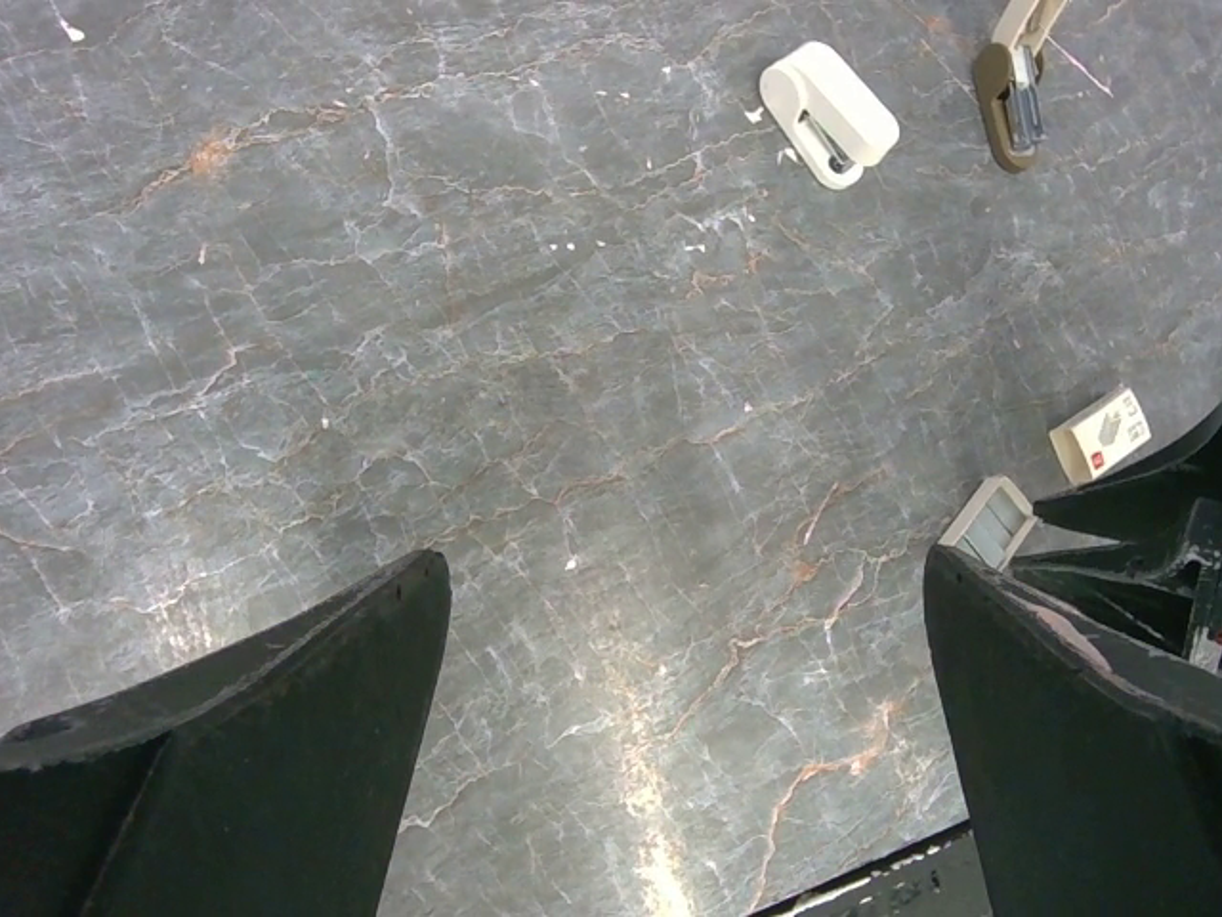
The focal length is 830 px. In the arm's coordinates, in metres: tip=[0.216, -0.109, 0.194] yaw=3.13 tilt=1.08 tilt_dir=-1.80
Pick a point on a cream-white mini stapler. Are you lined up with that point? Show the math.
Cream-white mini stapler: pixel (839, 125)
Going straight down, the gripper lands at: (502, 579)
Offset right in the image: about 0.139 m
Offset up in the image: about 0.203 m
Image right, in the arm's axes = (cos(yaw), sin(yaw)) = (cos(3.13), sin(3.13)) = (-1.000, 0.012)
Image up, in the arm's axes = (-sin(yaw), cos(yaw)) = (-0.012, -1.000)
Move = offset right * image right + offset up * image up = 0.139 * (-1.000, 0.012) + 0.203 * (-0.012, -1.000) = (-0.141, -0.201) m
New position = tip + move = (0.216, -0.109) + (-0.141, -0.201) = (0.075, -0.310) m
Distance to move = sqrt((-0.141)^2 + (-0.201)^2) = 0.246 m
Lined up (within 0.02 m)? 0.246 >= 0.02, so no
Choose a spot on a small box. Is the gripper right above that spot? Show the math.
Small box: pixel (1104, 434)
Going straight down, the gripper lands at: (502, 579)
Offset right in the image: about 0.310 m
Offset up in the image: about 0.075 m
Image right, in the arm's axes = (cos(yaw), sin(yaw)) = (cos(3.13), sin(3.13)) = (-1.000, 0.012)
Image up, in the arm's axes = (-sin(yaw), cos(yaw)) = (-0.012, -1.000)
Move = offset right * image right + offset up * image up = 0.310 * (-1.000, 0.012) + 0.075 * (-0.012, -1.000) = (-0.311, -0.071) m
New position = tip + move = (0.216, -0.109) + (-0.311, -0.071) = (-0.095, -0.180) m
Distance to move = sqrt((-0.311)^2 + (-0.071)^2) = 0.319 m
Lined up (within 0.02 m)? 0.319 >= 0.02, so no
